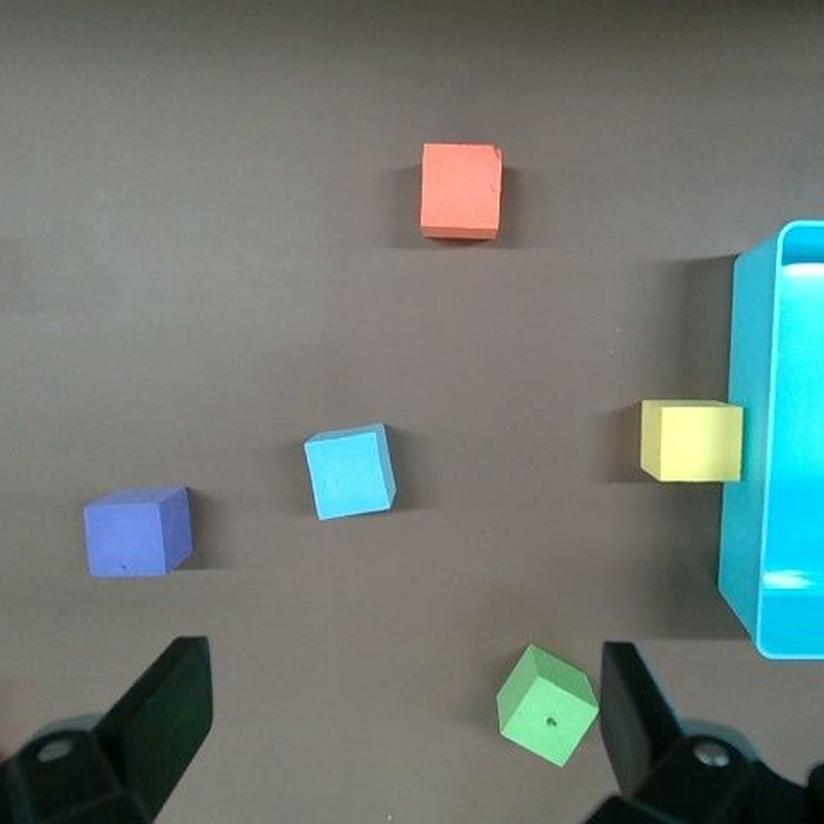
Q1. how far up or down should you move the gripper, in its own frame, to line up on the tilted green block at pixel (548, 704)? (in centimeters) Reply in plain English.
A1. The up/down move of the end effector in its own frame that lines it up with the tilted green block at pixel (548, 704) is 22.2 cm down.

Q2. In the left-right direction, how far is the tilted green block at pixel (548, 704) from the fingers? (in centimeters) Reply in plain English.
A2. For the tilted green block at pixel (548, 704): 9.0 cm right.

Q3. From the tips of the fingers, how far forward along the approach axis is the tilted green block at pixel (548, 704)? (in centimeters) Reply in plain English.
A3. 35.6 cm from the fingertips.

